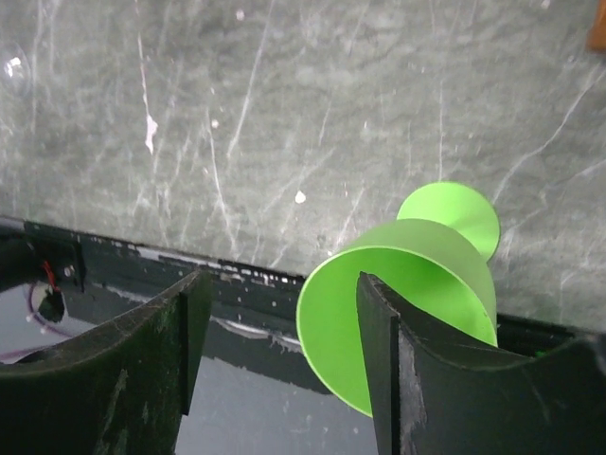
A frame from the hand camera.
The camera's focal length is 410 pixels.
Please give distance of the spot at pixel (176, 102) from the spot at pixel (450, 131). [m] 0.25 m
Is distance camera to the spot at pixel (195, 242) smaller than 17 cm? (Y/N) N
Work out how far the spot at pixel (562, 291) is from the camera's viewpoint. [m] 0.29 m
